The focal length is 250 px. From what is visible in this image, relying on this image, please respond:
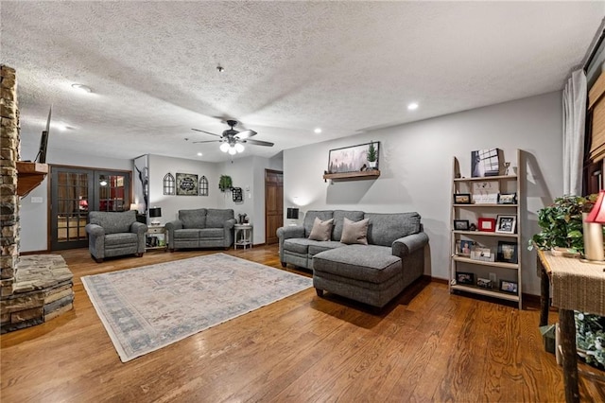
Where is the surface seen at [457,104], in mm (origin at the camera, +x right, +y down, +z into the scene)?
(2000, -1254, 3189)

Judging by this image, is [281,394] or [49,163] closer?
[281,394]

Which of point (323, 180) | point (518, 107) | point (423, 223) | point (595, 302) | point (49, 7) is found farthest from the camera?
point (323, 180)

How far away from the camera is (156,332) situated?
2229 mm

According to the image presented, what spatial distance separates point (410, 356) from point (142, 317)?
254 cm

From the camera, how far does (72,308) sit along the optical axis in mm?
2715

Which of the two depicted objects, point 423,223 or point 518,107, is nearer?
point 518,107

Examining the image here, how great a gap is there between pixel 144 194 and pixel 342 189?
540 cm

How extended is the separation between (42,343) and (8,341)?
13.0 inches

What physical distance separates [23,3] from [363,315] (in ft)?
11.7

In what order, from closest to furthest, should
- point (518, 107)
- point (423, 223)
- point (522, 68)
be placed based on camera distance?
point (522, 68), point (518, 107), point (423, 223)

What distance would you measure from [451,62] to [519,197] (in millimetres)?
1764

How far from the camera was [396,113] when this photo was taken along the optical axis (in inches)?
140

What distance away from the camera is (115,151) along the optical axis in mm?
6039

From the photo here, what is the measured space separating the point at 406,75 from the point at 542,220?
1781mm

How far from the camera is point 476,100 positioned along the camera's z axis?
10.1 ft

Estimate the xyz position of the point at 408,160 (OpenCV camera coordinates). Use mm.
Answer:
(1706, -660, 3955)

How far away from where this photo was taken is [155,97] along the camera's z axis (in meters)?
2.97

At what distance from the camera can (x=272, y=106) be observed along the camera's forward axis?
3.26 meters

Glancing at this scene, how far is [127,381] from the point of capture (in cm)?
163

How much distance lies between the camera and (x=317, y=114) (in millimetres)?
3588

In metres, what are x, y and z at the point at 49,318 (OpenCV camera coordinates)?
(-2.54, 1.17, 2.48)

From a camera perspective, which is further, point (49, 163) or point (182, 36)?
point (49, 163)
